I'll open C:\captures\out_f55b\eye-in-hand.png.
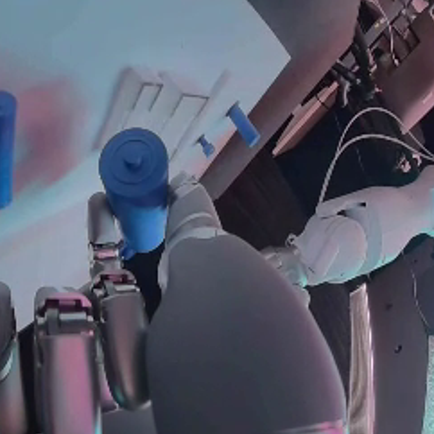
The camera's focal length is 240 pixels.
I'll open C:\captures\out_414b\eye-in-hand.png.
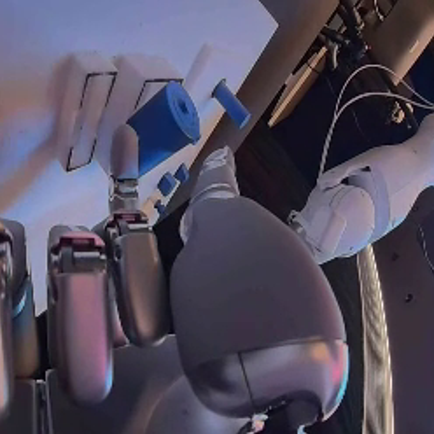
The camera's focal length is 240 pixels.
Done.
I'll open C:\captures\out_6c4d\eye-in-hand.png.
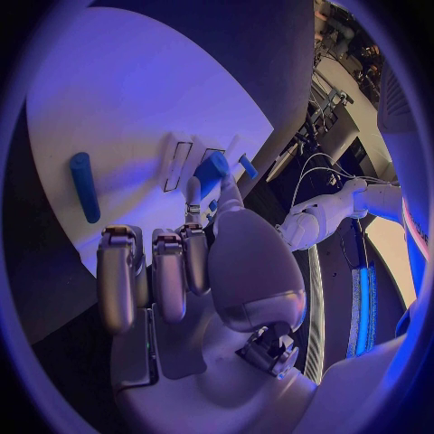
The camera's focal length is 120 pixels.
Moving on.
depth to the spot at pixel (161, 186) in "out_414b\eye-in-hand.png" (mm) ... 292
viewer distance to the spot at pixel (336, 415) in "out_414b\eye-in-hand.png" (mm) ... 1276
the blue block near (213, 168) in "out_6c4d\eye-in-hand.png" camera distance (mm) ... 118
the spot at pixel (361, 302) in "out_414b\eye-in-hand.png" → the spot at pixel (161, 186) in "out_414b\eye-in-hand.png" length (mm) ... 2896
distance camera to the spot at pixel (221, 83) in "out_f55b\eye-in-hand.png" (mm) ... 224
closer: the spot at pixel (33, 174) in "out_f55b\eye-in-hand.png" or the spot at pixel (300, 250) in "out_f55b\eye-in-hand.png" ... spot at pixel (33, 174) in "out_f55b\eye-in-hand.png"
